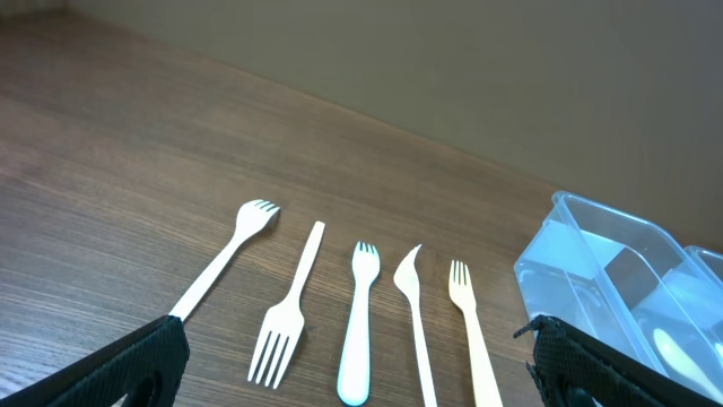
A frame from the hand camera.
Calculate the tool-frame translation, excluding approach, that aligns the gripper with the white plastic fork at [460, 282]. 9.6 cm to the right, then 15.5 cm down
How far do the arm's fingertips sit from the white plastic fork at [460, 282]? 28.6 cm
